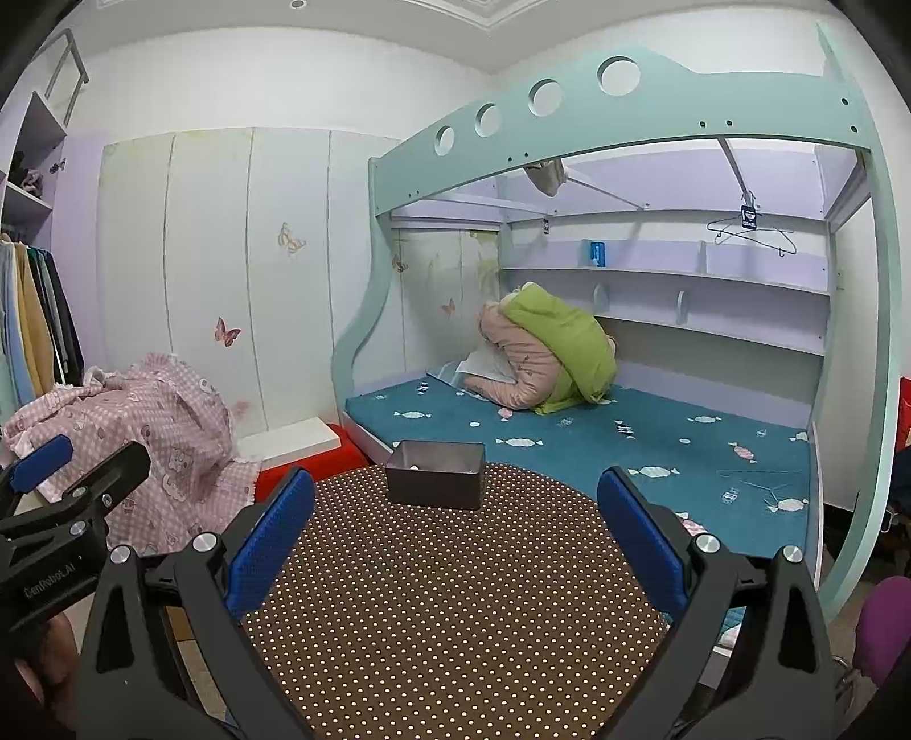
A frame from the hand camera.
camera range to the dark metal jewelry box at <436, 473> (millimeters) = 495
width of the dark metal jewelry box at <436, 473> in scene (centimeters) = 14.8
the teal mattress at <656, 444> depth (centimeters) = 114.3
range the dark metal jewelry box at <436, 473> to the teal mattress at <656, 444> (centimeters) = 102.1
